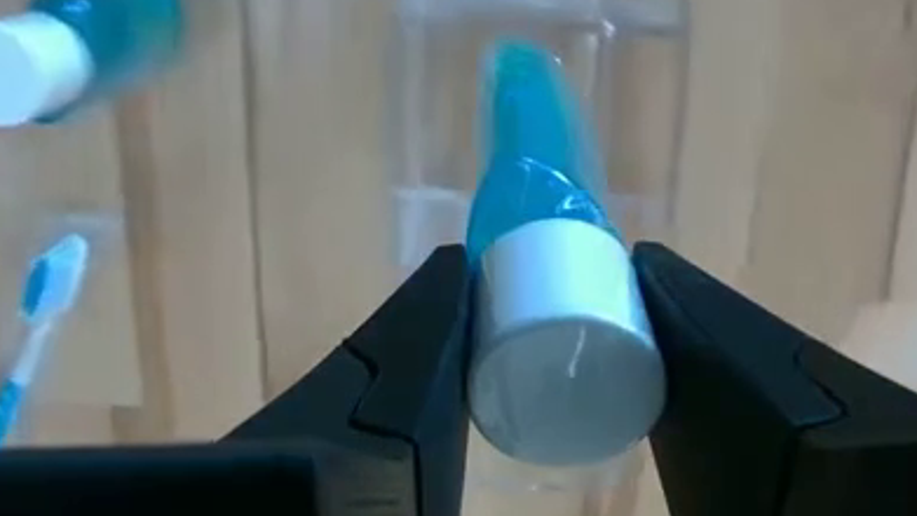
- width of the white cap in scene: 1.9 centimeters
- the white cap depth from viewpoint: 9.3 centimeters
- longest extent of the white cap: 2.9 centimeters
